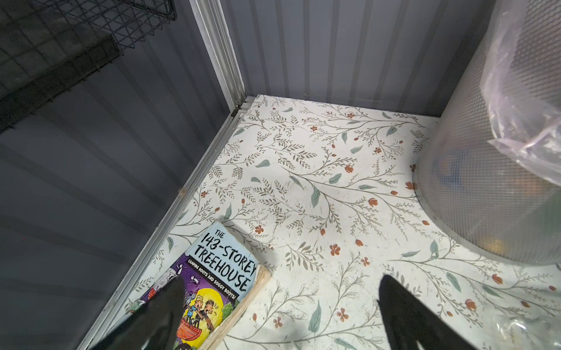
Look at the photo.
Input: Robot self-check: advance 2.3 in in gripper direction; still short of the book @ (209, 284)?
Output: yes
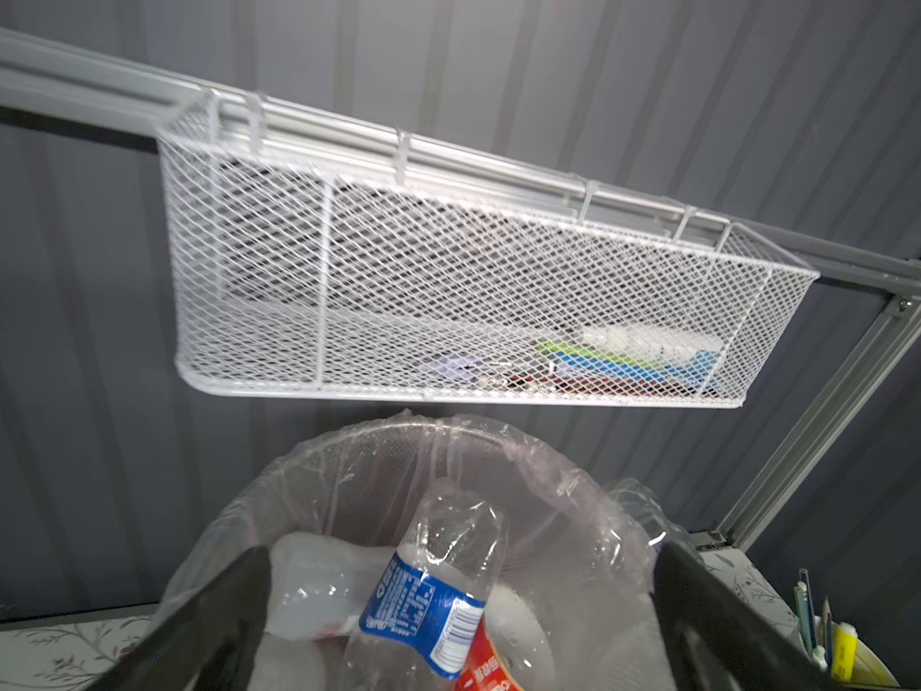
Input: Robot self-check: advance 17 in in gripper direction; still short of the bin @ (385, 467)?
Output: no
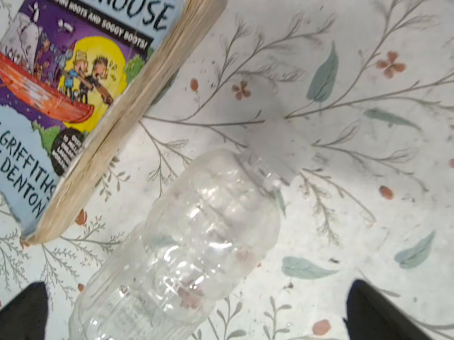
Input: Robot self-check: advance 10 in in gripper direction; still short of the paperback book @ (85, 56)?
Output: no
